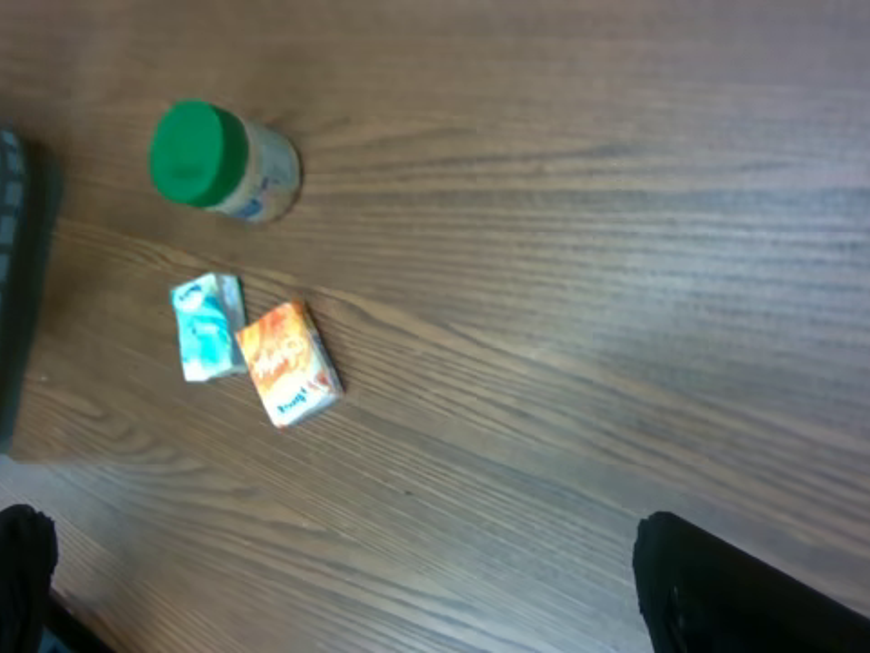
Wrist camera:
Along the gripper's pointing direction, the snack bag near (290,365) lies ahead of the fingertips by 0.276 m.
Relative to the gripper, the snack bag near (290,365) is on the left.
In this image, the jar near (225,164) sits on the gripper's left.
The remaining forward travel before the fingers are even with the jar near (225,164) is 0.294 m.
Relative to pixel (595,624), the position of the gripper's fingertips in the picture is higher.
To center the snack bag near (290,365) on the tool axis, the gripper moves 0.045 m left and 0.118 m down.
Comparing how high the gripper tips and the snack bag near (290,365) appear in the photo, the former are lower.
